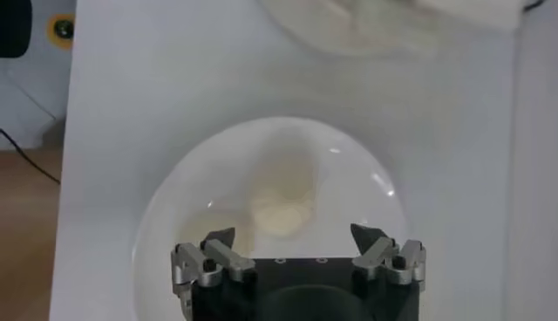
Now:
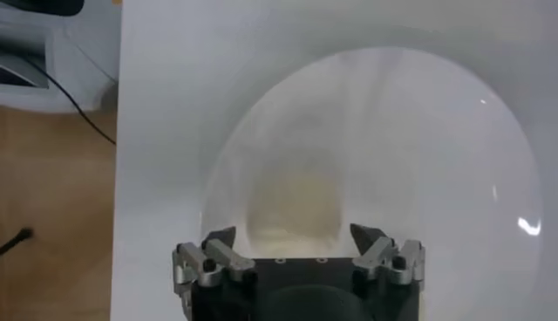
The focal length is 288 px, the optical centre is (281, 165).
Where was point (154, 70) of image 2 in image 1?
[96, 134]
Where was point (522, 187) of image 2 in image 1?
[390, 218]
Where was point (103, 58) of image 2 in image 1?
[47, 98]
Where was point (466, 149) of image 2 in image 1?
[348, 191]
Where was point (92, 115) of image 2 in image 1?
[33, 153]
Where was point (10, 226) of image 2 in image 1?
out of view
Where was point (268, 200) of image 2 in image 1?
[193, 237]
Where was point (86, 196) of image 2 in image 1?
[19, 236]
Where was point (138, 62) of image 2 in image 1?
[82, 128]
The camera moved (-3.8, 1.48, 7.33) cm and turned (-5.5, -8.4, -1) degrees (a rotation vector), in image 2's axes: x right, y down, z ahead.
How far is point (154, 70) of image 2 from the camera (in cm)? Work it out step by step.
Same point in image 1: (96, 134)
Lens distortion: small
With the camera's turn undone = (96, 134) rotated by (5.5, 8.4, 1) degrees = (149, 106)
Disparity in y = 106 - 70 = 36 px
Pixels from centre = 106 - 165 = -59 px
Depth = (focal length · move down - pixels from centre · move ahead) / disparity = (288 · 1.48 - (-59) · 7.33) / 36 = (426.24 - (-432.47)) / 36 = 858.71 / 36 = 23.9 cm
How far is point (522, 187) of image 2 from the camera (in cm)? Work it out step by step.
Same point in image 1: (390, 218)
Lens distortion: small
With the camera's turn undone = (390, 218) rotated by (5.5, 8.4, 1) degrees = (439, 195)
Disparity in x = 439 - 522 = -83 px
Pixels from centre = 439 - 281 = 158 px
Depth = (focal length · move right - pixels from centre · move ahead) / disparity = (288 · (-3.8) - 158 · 7.33) / (-83) = (-1094.4 - 1158.14) / (-83) = -2252.54 / (-83) = 27.1 cm
